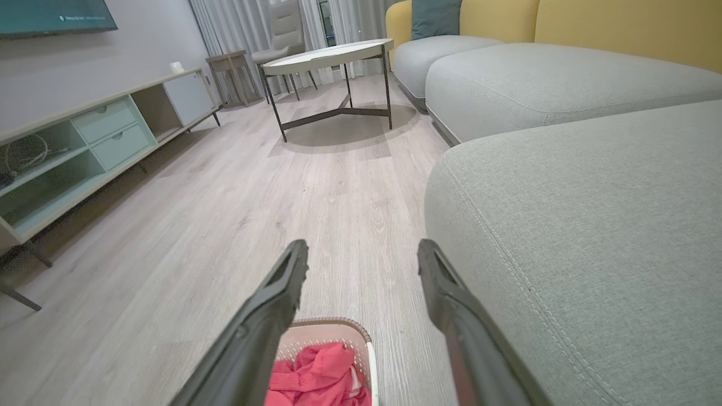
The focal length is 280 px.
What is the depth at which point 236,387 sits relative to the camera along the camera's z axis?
6.2 cm

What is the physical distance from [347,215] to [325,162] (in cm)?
55.0

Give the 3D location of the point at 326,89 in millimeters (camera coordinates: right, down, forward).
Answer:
(-395, -1335, 3310)

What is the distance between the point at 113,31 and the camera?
2.202m

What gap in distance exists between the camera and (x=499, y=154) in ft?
1.535

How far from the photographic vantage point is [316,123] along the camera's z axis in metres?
2.179

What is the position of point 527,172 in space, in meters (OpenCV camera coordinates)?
(0.242, -0.042, 0.399)

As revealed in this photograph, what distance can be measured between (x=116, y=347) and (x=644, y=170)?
1161 mm

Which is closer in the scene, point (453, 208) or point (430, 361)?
point (453, 208)

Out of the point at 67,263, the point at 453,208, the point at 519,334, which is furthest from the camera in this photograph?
the point at 67,263

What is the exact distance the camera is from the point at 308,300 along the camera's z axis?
29.00 inches

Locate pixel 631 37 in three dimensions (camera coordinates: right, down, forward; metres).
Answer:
(1.015, -0.616, 0.998)

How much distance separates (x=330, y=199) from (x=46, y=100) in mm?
1958

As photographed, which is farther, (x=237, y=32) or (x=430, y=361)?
(x=237, y=32)

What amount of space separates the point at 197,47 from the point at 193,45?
0.305 feet

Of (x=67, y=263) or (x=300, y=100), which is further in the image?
(x=300, y=100)

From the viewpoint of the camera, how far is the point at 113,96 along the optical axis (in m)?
1.497

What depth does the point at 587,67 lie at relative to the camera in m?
0.781

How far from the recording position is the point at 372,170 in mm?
1309

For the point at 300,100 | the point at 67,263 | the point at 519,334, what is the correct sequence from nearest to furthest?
1. the point at 519,334
2. the point at 67,263
3. the point at 300,100

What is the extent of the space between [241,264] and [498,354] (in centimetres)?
95.5

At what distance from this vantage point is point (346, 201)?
1122mm

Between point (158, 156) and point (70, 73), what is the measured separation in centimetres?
73.5
